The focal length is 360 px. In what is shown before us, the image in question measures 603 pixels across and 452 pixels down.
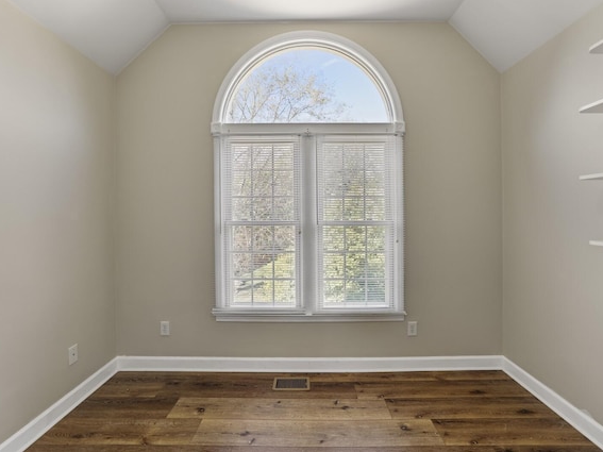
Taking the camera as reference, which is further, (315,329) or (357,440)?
(315,329)

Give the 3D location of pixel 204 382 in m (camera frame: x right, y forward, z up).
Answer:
(-0.73, 2.73, -1.18)

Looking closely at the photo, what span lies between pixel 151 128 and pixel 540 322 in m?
3.22

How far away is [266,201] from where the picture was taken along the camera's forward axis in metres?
2.92

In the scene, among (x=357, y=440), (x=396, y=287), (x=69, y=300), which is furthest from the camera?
(x=396, y=287)

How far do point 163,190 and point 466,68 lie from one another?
262cm

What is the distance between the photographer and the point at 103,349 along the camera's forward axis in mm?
2790

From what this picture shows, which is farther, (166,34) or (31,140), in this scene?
(166,34)

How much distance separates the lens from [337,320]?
2.90m

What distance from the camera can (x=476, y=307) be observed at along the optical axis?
2.88 meters

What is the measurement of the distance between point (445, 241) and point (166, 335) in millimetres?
2372

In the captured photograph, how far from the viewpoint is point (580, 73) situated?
2068mm

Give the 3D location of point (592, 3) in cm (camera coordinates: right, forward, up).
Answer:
(161, 195, 122)

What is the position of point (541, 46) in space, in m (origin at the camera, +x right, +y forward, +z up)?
(1.61, 2.38, 1.20)

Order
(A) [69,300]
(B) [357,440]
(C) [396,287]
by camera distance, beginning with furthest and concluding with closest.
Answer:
(C) [396,287] → (A) [69,300] → (B) [357,440]

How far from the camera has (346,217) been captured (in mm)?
2911

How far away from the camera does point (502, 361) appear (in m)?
2.86

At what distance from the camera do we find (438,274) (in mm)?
2885

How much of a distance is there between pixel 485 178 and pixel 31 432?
3.46 meters

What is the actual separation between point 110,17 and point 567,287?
3.42m

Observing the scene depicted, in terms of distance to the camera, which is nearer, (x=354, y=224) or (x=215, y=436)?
(x=215, y=436)

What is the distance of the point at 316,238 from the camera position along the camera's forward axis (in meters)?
2.92

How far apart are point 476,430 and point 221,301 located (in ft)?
6.39
